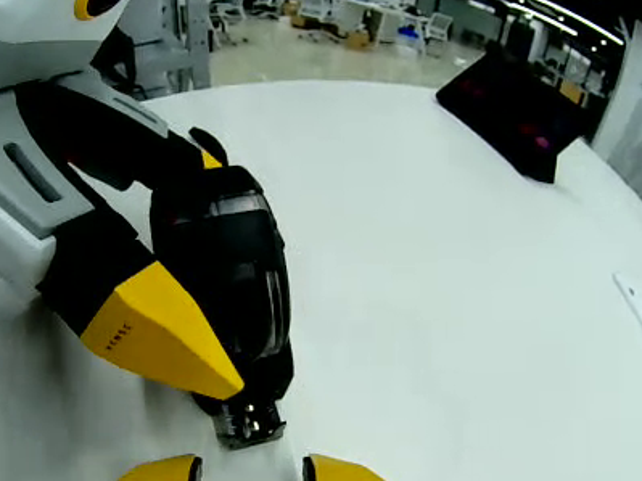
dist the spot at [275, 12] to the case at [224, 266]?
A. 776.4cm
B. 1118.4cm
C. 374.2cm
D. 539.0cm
D
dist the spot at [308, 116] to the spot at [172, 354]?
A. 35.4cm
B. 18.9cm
A
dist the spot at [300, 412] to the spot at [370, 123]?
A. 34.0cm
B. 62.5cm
A
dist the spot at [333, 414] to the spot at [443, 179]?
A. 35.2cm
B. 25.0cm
B
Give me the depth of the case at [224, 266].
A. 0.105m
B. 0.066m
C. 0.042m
A
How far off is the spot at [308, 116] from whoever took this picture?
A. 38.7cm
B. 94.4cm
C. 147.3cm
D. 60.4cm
A
